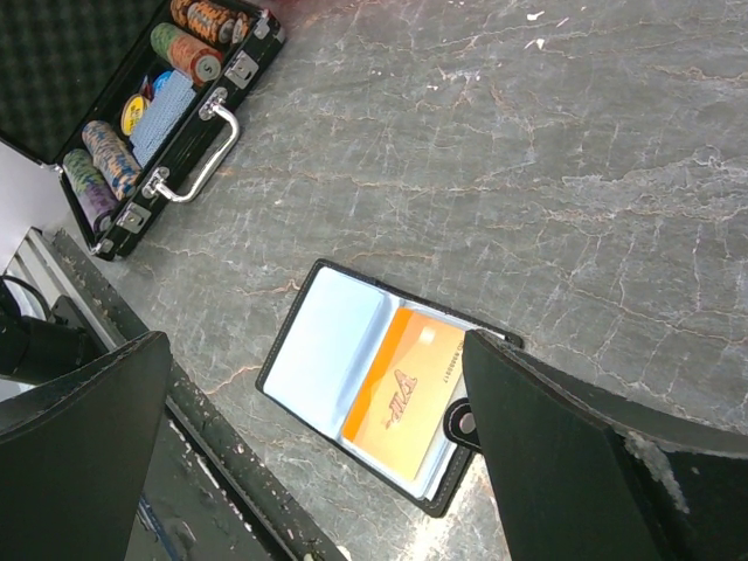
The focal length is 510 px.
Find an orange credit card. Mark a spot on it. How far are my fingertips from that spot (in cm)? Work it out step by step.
Where the fingertips would meet: at (316, 340), depth ≈ 14.9 cm
Orange credit card: at (393, 421), depth ≈ 28.4 cm
Forward = object depth - fingertip depth = 28.4 - 14.9 = 13.5 cm
Right of the fingertips ≈ 4.2 cm
Down from the fingertips ≈ 6.1 cm
Distance = √(forward² + right² + down²) = √(13.5² + 4.2² + 6.1²) = 15.4 cm
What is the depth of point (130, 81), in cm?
62.8
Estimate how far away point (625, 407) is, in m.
0.087
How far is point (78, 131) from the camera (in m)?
0.637
